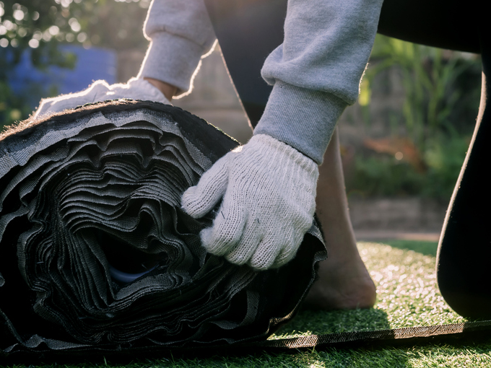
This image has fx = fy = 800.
Depth of the white work glove near (256, 203) from the viewer?

77.5 centimeters

Edge to edge, how wide is the ribbed sleeve cuff near (302, 118)?

7.3 centimeters

will need to grip the white work glove near (256, 203), how wide is it

11.6 centimeters

I want the one farther from the camera, the layered turf coil near (93, 242) or the sweatshirt sleeve near (180, 9).

the sweatshirt sleeve

